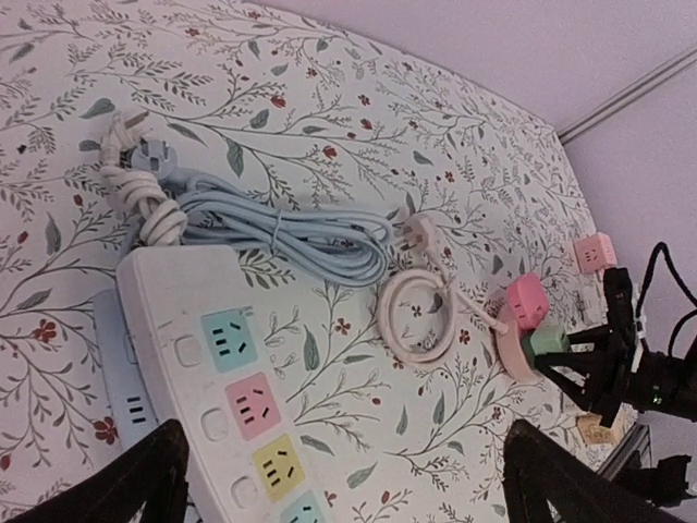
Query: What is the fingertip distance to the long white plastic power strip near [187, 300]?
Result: Close to 13.6 cm.
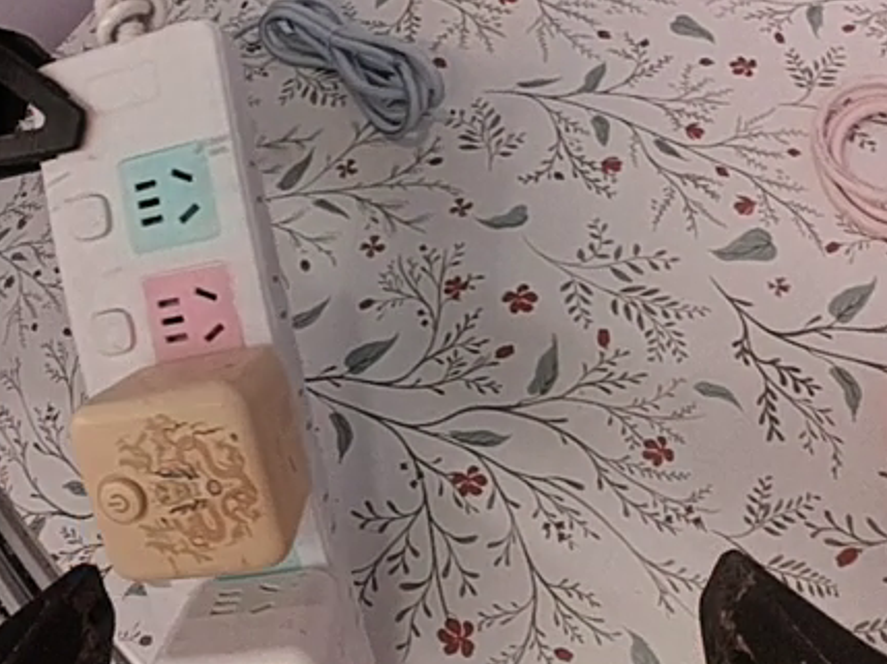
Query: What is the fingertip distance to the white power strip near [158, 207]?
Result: Close to 17.7 cm.
